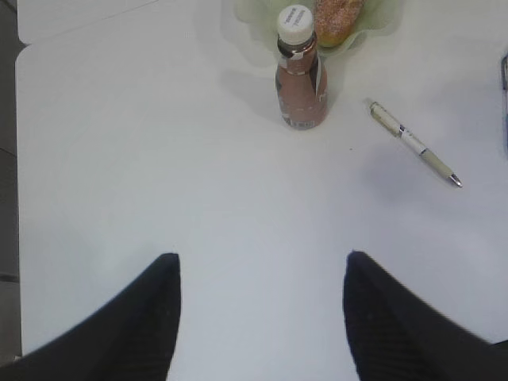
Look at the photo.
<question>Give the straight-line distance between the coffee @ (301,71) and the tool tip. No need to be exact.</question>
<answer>I estimate 0.31 m.</answer>
